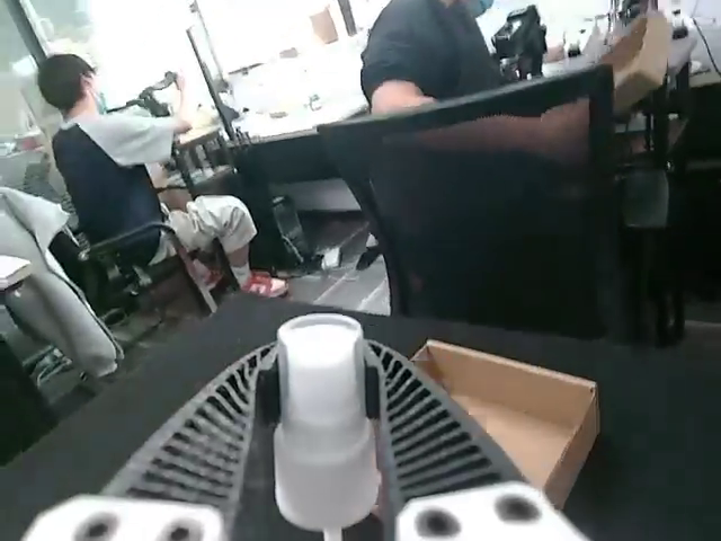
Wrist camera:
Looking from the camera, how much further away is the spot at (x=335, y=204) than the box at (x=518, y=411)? approximately 2.18 metres
